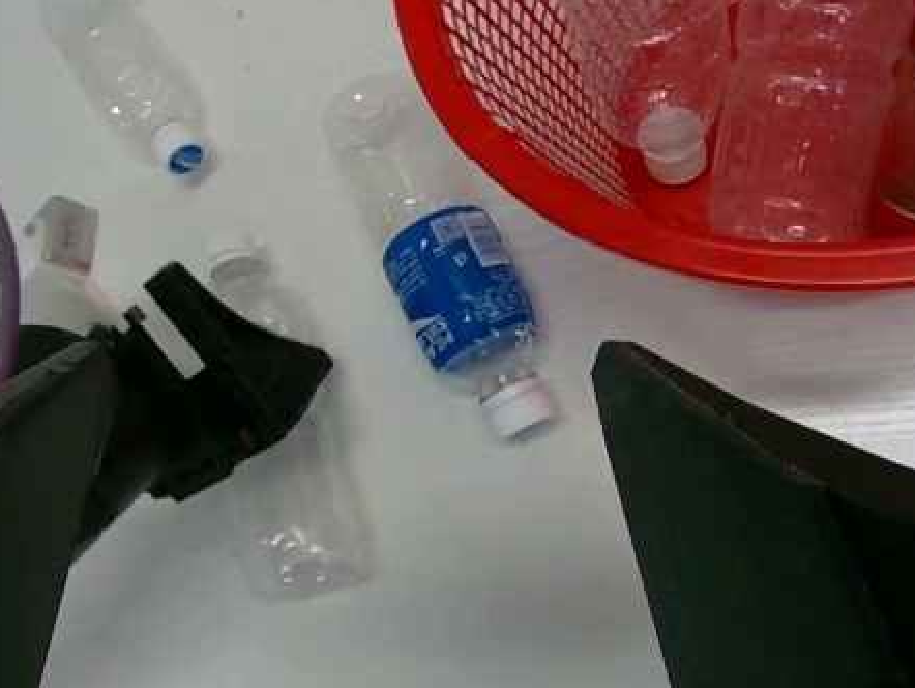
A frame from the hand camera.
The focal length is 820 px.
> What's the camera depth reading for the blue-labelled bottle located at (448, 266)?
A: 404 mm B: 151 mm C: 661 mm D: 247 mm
A
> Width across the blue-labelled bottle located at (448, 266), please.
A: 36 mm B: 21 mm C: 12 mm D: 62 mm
D
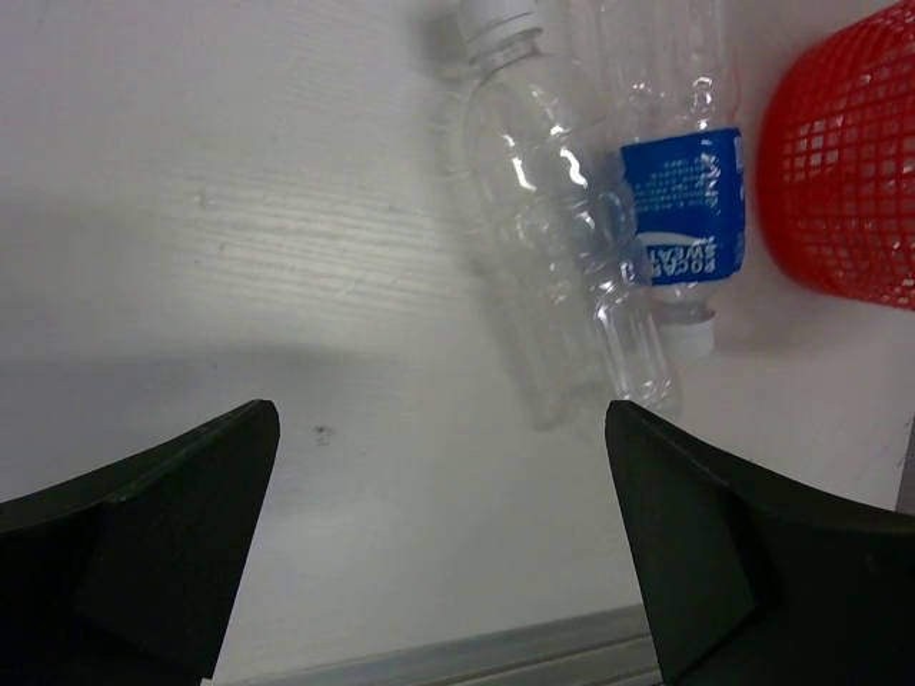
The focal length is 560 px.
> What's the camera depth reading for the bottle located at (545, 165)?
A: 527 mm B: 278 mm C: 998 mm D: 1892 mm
B
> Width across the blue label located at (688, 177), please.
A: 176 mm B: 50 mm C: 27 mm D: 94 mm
B
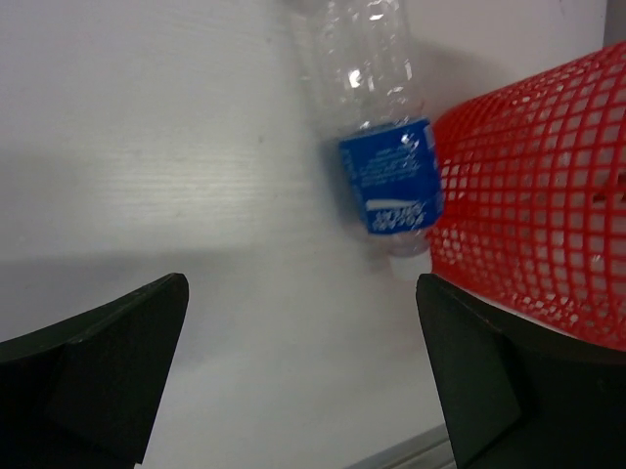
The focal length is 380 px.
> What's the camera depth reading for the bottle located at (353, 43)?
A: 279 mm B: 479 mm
A
